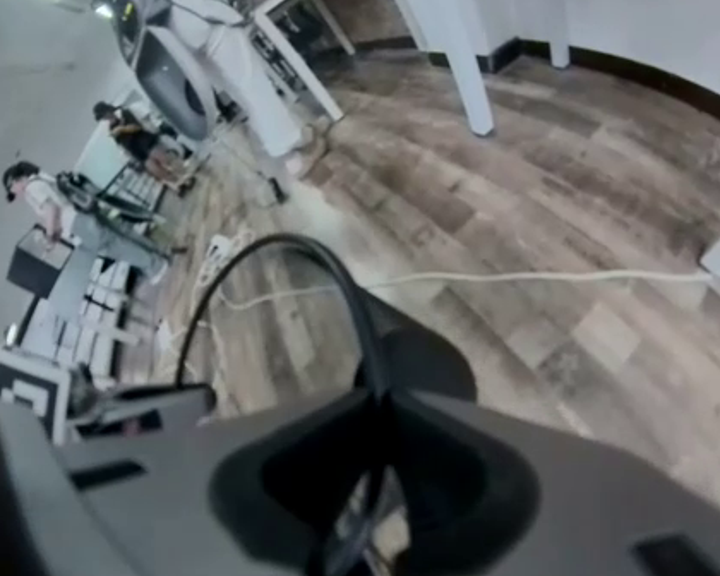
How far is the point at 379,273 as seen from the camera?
28.29 inches

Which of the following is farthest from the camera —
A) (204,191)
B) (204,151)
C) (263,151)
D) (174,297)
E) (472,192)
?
(204,151)

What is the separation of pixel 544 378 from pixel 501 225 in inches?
14.45

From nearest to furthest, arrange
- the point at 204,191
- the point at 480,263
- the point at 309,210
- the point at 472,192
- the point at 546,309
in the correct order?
1. the point at 546,309
2. the point at 480,263
3. the point at 472,192
4. the point at 309,210
5. the point at 204,191

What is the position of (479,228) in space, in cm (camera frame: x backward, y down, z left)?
(-60.0, -14.9, -30.4)

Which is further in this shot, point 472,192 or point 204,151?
point 204,151

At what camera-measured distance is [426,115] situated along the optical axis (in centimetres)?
89.1

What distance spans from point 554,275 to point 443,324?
27.0 centimetres

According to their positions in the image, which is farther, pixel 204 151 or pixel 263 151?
pixel 204 151

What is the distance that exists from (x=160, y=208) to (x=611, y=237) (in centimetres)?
554.1

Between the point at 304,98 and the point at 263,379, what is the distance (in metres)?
2.26

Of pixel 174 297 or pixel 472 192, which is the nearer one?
pixel 472 192

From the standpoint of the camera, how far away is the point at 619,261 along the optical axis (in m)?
0.38

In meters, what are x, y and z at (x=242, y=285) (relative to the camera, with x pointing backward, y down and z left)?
(-1.091, -0.006, 0.519)

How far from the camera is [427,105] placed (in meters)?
0.92

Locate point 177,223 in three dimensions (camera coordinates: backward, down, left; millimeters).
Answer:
(-2425, -655, 1984)

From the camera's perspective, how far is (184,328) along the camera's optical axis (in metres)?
1.27

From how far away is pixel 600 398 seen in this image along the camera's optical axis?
1.109 feet

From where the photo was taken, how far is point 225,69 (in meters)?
0.73

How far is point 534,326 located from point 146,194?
21.548 ft

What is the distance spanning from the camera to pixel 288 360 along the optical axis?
0.77m

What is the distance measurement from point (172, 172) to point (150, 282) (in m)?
1.65

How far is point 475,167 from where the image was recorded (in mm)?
670
